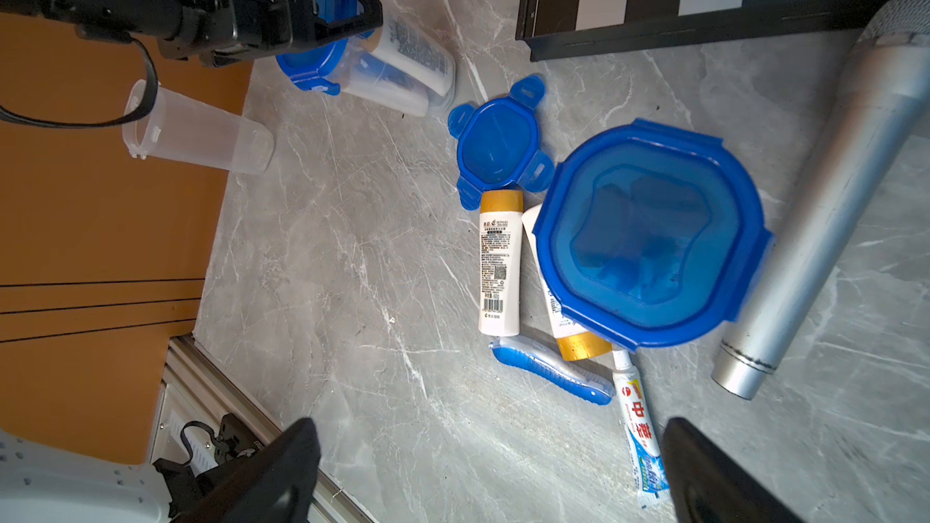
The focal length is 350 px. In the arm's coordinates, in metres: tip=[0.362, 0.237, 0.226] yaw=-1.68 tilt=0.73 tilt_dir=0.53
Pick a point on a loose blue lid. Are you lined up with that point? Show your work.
Loose blue lid: pixel (501, 140)
Going straight down, the gripper lands at: (613, 331)
Offset right in the image ≈ -0.095 m
Offset up in the image ≈ 0.159 m
Image right, in the arm's axes = (cos(yaw), sin(yaw)) = (cos(-1.68), sin(-1.68)) = (-0.109, -0.994)
Image up, in the arm's axes = (-sin(yaw), cos(yaw)) = (0.994, -0.109)
Move = offset right * image right + offset up * image up = -0.095 * (-0.109, -0.994) + 0.159 * (0.994, -0.109) = (0.168, 0.077) m
New position = tip + move = (0.362, 0.237) + (0.168, 0.077) = (0.530, 0.314) m
Distance to move = sqrt(0.168^2 + 0.077^2) = 0.185 m
Lined up (within 0.02 m)? 0.185 >= 0.02, so no
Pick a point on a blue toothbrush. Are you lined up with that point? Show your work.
Blue toothbrush: pixel (547, 368)
Going straight down, the gripper lands at: (613, 331)
Offset right in the image ≈ -0.051 m
Offset up in the image ≈ -0.031 m
Image right, in the arm's axes = (cos(yaw), sin(yaw)) = (cos(-1.68), sin(-1.68)) = (-0.109, -0.994)
Image up, in the arm's axes = (-sin(yaw), cos(yaw)) = (0.994, -0.109)
Move = offset right * image right + offset up * image up = -0.051 * (-0.109, -0.994) + (-0.031) * (0.994, -0.109) = (-0.025, 0.054) m
New position = tip + move = (0.362, 0.237) + (-0.025, 0.054) = (0.337, 0.291) m
Distance to move = sqrt((-0.025)^2 + 0.054^2) = 0.060 m
Lined up (within 0.02 m)? 0.060 >= 0.02, so no
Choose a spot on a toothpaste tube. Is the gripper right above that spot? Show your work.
Toothpaste tube: pixel (641, 435)
Going straight down, the gripper lands at: (613, 331)
Offset right in the image ≈ 0.020 m
Offset up in the image ≈ -0.066 m
Image right, in the arm's axes = (cos(yaw), sin(yaw)) = (cos(-1.68), sin(-1.68)) = (-0.109, -0.994)
Image up, in the arm's axes = (-sin(yaw), cos(yaw)) = (0.994, -0.109)
Move = offset right * image right + offset up * image up = 0.020 * (-0.109, -0.994) + (-0.066) * (0.994, -0.109) = (-0.068, -0.013) m
New position = tip + move = (0.362, 0.237) + (-0.068, -0.013) = (0.294, 0.224) m
Distance to move = sqrt((-0.068)^2 + (-0.013)^2) = 0.069 m
Lined up (within 0.02 m)? 0.069 >= 0.02, so no
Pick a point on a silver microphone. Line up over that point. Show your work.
Silver microphone: pixel (867, 175)
Going straight down, the gripper lands at: (613, 331)
Offset right in the image ≈ 0.141 m
Offset up in the image ≈ 0.094 m
Image right, in the arm's axes = (cos(yaw), sin(yaw)) = (cos(-1.68), sin(-1.68)) = (-0.109, -0.994)
Image up, in the arm's axes = (-sin(yaw), cos(yaw)) = (0.994, -0.109)
Move = offset right * image right + offset up * image up = 0.141 * (-0.109, -0.994) + 0.094 * (0.994, -0.109) = (0.078, -0.150) m
New position = tip + move = (0.362, 0.237) + (0.078, -0.150) = (0.440, 0.087) m
Distance to move = sqrt(0.078^2 + (-0.150)^2) = 0.169 m
Lined up before the move (within 0.02 m)? 0.169 >= 0.02, so no
